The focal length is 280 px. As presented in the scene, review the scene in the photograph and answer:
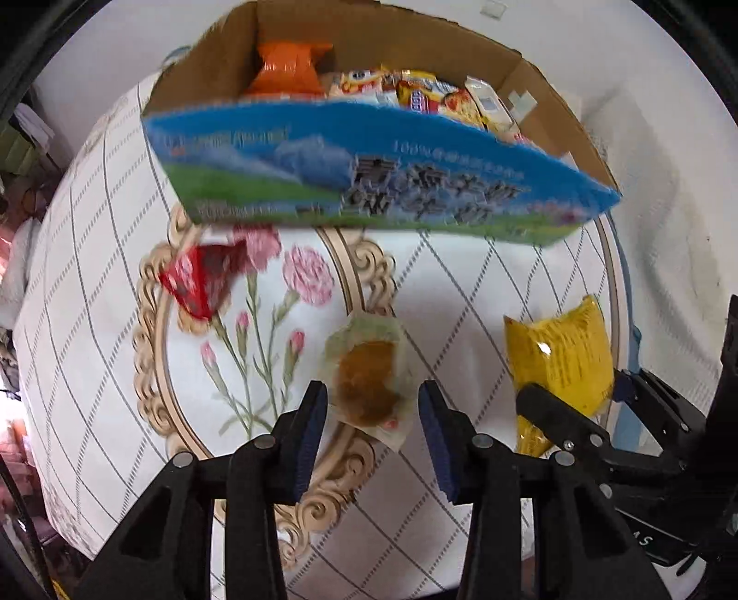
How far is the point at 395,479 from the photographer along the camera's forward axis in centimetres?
21.5

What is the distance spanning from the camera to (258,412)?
7.81 inches

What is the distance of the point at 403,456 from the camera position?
221 mm

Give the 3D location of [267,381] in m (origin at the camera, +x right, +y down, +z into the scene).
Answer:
(-0.080, 0.052, 0.204)

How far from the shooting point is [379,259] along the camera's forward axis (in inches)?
9.41

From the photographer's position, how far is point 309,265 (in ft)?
0.739

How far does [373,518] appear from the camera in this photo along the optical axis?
204 millimetres

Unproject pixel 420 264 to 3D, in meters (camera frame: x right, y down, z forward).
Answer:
(0.045, -0.043, 0.247)

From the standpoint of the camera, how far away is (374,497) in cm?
20.9

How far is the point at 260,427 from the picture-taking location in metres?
0.196

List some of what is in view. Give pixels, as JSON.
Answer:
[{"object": "red triangular packet", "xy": [203, 277]}, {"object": "small pale-green snack packet", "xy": [369, 374]}, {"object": "open blue milk carton box", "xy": [369, 176]}]
